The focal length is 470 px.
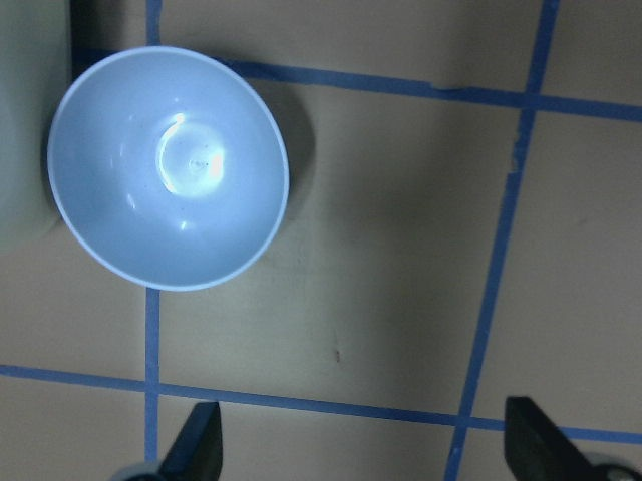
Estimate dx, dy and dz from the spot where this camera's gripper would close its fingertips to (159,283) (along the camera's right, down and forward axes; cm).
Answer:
(-11.0, -3.3, 11.8)

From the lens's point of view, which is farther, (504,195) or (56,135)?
(504,195)

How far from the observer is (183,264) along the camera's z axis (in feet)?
0.964

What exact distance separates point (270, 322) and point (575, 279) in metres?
0.220

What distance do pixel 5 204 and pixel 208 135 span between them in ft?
0.393

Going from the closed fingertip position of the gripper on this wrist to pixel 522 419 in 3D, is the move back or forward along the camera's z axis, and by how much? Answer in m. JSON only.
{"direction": "back", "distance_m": 0.028}

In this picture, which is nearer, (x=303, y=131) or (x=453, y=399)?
(x=303, y=131)

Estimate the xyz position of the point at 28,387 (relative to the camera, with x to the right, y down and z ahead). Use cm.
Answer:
(-23.1, 11.3, 36.2)

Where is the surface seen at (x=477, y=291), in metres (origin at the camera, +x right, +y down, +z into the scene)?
(0.110, 0.035, 0.332)

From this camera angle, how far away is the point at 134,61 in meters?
0.250

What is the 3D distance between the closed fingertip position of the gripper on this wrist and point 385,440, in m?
0.235

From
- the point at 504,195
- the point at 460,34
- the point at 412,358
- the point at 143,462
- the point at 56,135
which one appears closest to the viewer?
the point at 56,135

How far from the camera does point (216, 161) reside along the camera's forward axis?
307 mm

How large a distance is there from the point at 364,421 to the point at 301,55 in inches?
10.70

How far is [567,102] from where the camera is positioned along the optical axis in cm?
29.4

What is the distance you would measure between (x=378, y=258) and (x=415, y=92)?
0.369ft

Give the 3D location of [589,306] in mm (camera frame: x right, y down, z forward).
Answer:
(191, 46, 334)

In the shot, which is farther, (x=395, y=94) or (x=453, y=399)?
(x=453, y=399)

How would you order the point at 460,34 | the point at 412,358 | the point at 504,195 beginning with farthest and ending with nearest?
the point at 412,358, the point at 504,195, the point at 460,34

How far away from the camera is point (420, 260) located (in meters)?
0.327

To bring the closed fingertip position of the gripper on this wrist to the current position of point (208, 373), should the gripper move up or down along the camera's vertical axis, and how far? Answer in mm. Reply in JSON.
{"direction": "down", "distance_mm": 43}

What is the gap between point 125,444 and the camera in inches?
14.81

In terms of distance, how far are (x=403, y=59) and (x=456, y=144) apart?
0.064 m

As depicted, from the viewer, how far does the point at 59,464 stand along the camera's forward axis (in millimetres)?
383

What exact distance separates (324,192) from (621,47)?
0.671 ft

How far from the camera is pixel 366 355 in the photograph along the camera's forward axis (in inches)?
13.73

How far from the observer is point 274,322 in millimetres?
343
